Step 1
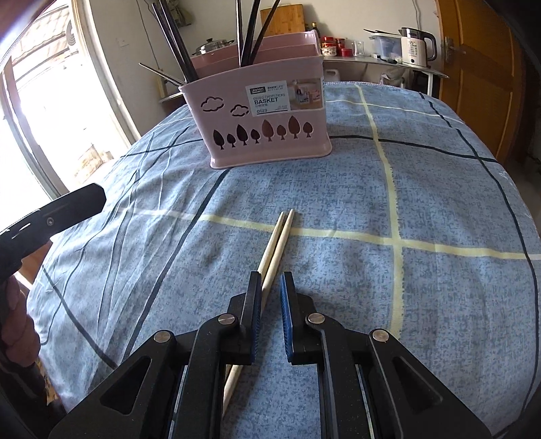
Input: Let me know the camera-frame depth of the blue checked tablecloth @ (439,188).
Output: The camera is 14.4cm from the blue checked tablecloth @ (439,188).
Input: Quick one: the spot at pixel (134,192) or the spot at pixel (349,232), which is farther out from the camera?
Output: Probably the spot at pixel (134,192).
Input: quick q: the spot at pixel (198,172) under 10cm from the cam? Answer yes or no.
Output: No
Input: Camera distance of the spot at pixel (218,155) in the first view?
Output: 22.8cm.
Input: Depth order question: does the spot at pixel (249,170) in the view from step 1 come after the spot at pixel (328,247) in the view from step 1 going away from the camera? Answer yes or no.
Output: Yes
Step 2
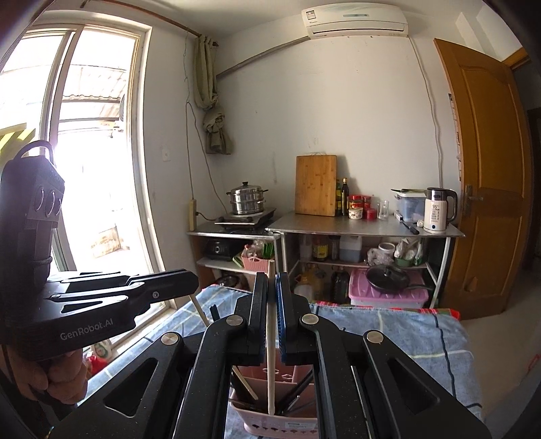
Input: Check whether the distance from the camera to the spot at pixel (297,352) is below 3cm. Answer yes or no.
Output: No
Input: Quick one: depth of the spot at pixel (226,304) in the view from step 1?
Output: Close to 12.6cm.
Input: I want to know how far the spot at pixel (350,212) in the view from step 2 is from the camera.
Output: It's 133.2cm away.
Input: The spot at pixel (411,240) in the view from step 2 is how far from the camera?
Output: Approximately 108.4cm.
